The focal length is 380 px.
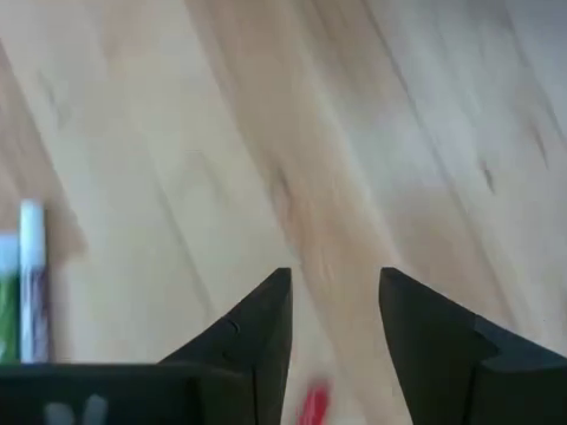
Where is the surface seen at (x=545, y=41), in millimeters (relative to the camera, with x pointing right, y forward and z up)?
(115, 163, 75)

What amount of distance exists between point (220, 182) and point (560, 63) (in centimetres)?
15.9

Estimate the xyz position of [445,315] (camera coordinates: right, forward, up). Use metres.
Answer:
(0.032, 0.073, -0.020)

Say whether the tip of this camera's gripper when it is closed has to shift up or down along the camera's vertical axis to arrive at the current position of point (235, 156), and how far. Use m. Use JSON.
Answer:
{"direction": "up", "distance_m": 0.045}

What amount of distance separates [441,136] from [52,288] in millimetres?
192

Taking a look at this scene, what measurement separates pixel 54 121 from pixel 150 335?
11.0 cm

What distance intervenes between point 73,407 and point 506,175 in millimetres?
176

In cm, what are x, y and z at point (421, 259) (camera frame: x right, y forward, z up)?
(6.1, 16.7, -2.1)

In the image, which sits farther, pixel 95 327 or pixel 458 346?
pixel 95 327

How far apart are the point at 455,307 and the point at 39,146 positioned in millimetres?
191

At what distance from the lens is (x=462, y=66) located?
166mm

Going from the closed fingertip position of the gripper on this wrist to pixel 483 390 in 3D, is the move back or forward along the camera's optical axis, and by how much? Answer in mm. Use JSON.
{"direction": "back", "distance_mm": 54}

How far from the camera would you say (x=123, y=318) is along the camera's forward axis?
179mm

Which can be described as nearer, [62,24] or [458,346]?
[458,346]

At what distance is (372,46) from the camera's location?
0.558 ft

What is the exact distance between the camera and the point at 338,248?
17.0cm

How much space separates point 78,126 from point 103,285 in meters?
0.075

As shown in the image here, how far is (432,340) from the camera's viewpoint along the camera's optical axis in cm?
7.1

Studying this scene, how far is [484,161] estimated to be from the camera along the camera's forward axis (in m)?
0.165

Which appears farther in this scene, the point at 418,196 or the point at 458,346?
the point at 418,196

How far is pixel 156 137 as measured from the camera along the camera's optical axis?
0.179 m

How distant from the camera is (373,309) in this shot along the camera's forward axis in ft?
0.552

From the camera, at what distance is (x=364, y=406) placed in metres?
0.168

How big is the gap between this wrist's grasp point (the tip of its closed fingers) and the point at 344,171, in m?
0.073

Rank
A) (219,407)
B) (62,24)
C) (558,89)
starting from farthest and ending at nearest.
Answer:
(62,24), (558,89), (219,407)

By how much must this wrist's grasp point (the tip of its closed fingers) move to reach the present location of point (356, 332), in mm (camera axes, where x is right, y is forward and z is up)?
(18, 60, -34)

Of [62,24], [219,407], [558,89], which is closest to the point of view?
[219,407]
